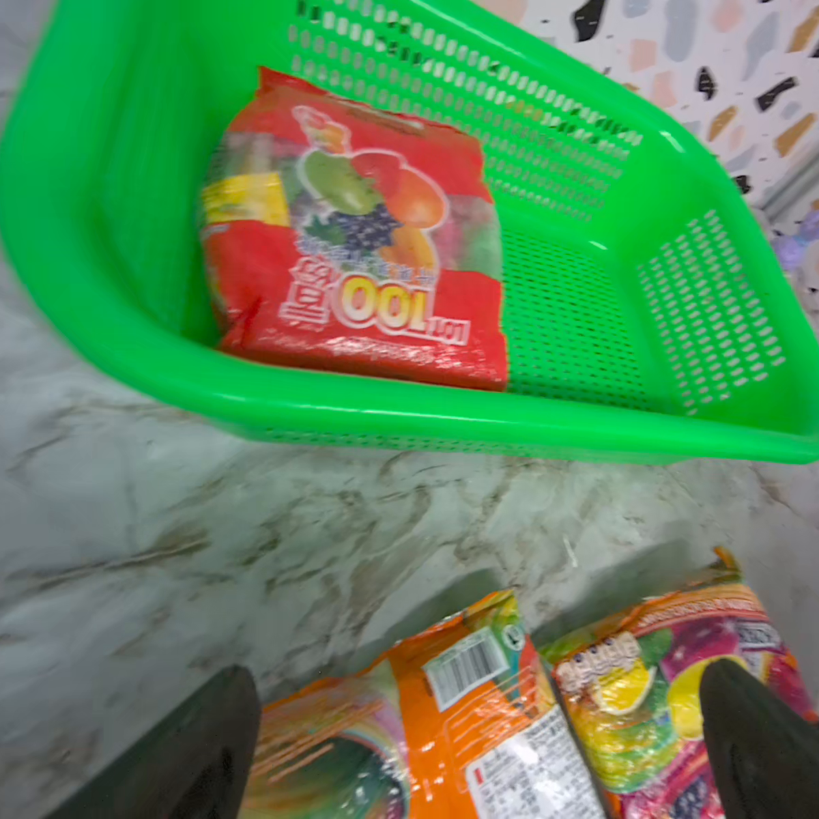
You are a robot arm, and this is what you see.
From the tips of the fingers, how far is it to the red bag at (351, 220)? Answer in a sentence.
Measured from the fingertips, the red bag at (351, 220) is 19 cm away.
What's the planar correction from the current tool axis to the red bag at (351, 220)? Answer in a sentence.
To line the gripper up with the red bag at (351, 220) in its own frame, it should move 6 cm to the left and 7 cm up.
